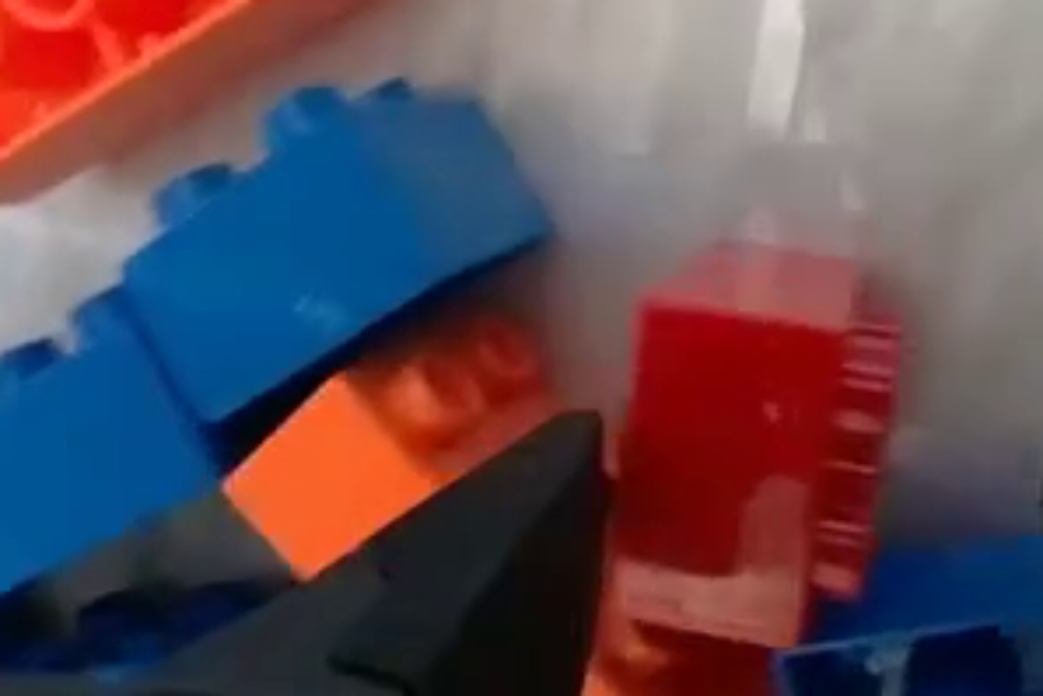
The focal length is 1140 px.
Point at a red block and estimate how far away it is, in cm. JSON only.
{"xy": [757, 428], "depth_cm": 10.1}
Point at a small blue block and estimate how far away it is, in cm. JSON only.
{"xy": [1, 484], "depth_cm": 12.2}
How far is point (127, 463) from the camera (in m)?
0.12
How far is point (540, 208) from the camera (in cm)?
13.3
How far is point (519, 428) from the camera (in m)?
0.12
